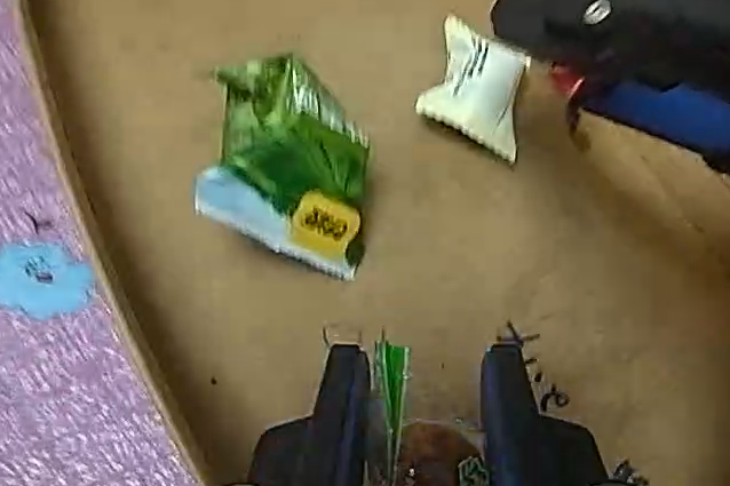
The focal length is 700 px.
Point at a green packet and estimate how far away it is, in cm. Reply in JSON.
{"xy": [287, 178], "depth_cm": 16.3}
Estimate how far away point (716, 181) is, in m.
0.25
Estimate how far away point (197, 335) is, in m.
0.16
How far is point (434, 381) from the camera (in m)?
0.17
